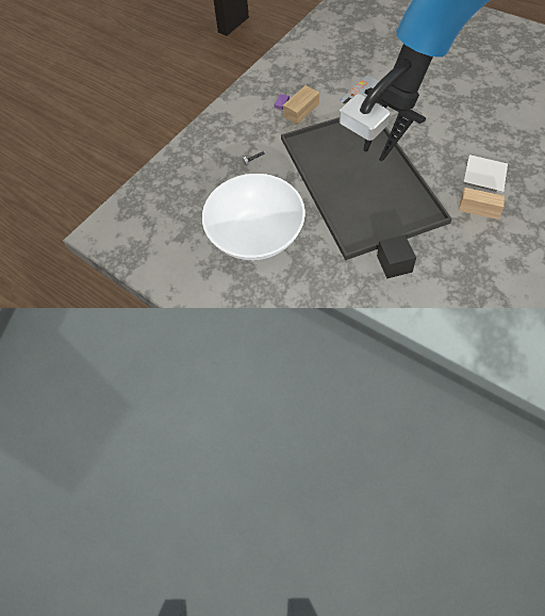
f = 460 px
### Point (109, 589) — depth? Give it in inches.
6.4

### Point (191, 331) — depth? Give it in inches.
6.2

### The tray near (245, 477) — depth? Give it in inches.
6.5

